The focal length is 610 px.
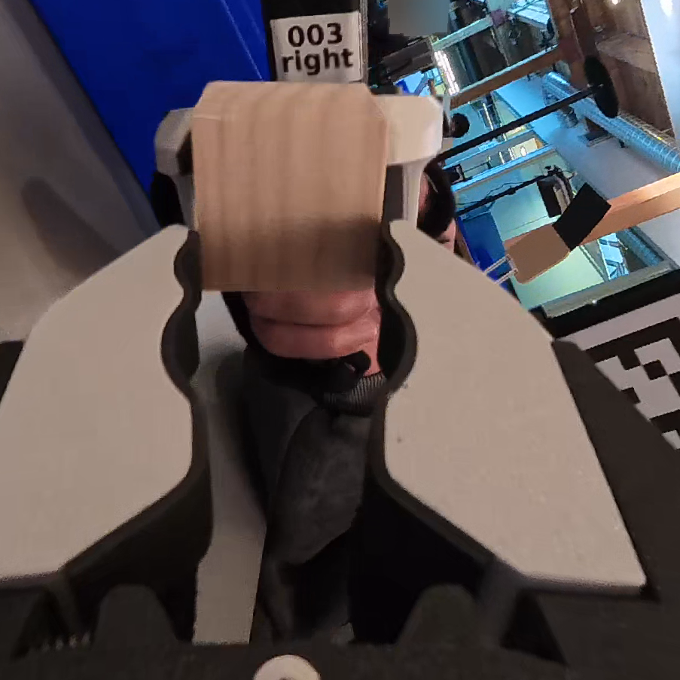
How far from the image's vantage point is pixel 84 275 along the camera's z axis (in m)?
0.28

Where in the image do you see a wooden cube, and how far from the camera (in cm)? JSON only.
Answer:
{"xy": [288, 193], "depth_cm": 12.3}

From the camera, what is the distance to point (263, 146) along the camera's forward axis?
0.386 feet

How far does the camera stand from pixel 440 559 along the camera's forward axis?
71mm

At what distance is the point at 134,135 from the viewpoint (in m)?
0.35

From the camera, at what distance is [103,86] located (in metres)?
0.33

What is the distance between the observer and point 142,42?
31.5 cm

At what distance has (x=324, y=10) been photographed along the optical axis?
0.24 m

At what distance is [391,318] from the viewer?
10.3 cm
